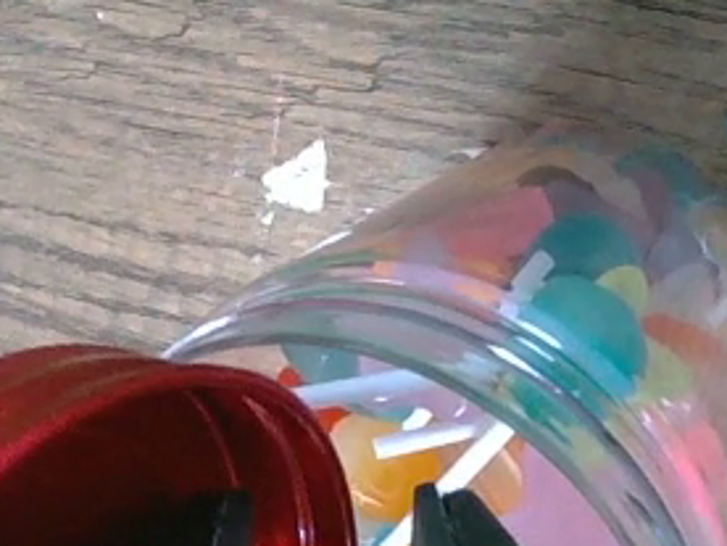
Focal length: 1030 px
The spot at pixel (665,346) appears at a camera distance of 0.12 m.
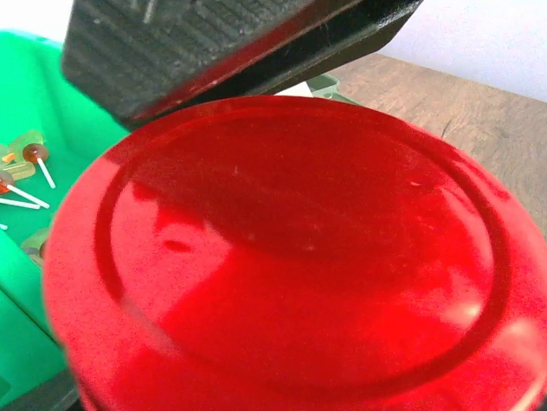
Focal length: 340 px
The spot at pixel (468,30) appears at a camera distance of 0.50 m.
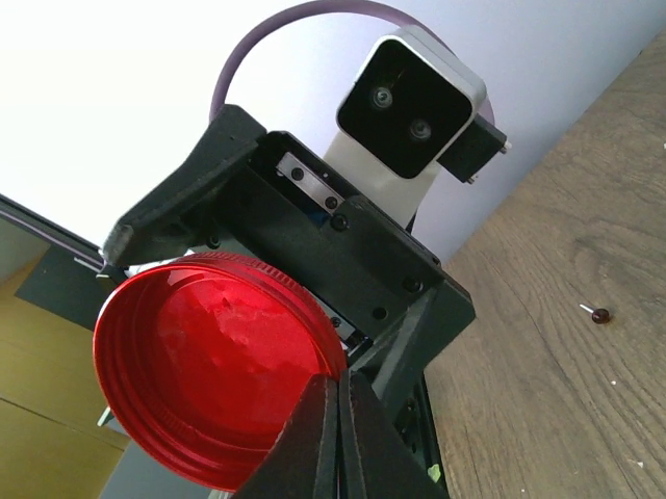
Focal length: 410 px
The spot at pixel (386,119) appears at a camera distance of 0.16 m.
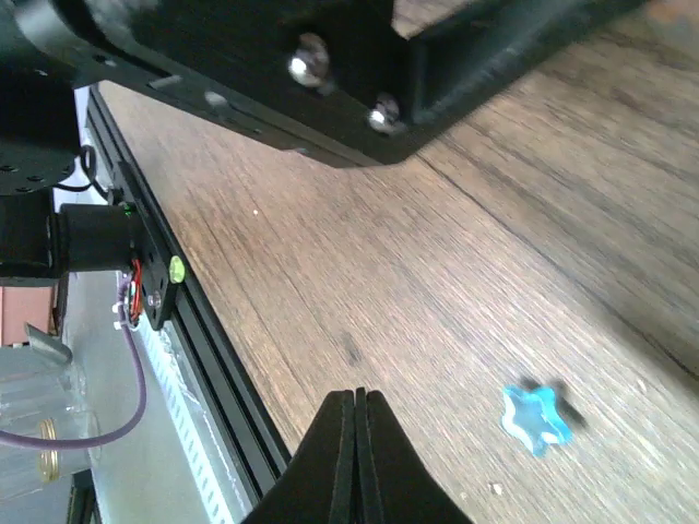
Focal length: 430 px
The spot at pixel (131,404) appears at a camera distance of 0.47 m.
